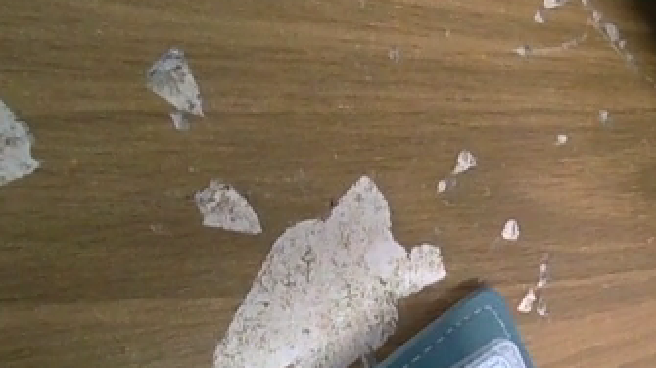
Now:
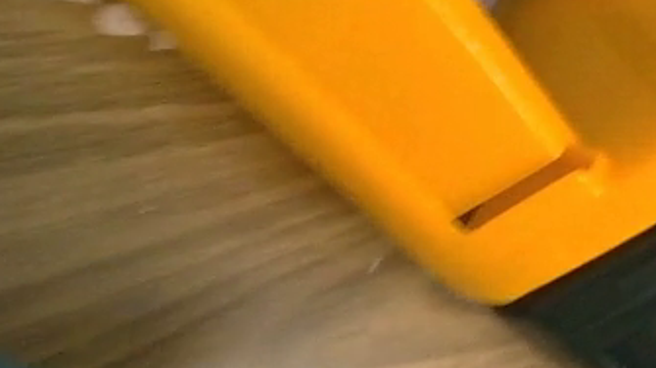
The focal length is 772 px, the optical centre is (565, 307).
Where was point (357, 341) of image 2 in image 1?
out of view
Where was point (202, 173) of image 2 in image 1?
out of view
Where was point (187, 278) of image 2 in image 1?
out of view
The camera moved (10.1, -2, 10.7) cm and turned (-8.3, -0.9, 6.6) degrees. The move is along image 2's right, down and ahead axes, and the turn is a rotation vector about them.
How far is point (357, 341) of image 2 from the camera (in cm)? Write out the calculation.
In image 1: out of view, so can't triangulate
Depth ≈ 13.3 cm
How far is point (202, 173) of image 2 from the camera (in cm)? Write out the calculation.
In image 1: out of view, so can't triangulate
Depth ≈ 11.2 cm
